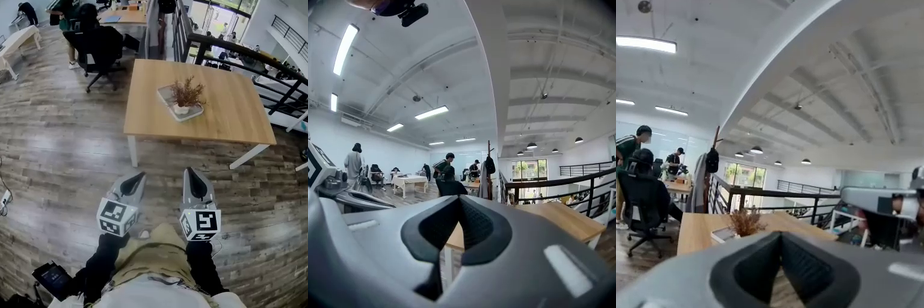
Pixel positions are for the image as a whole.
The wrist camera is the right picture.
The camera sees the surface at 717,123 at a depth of 511.6 centimeters.
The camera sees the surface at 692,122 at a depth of 470.6 centimeters.
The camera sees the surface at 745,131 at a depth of 604.9 centimeters.
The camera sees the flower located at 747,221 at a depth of 59.0 centimeters.
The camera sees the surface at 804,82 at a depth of 273.8 centimeters.
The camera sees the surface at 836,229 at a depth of 242.1 centimeters.
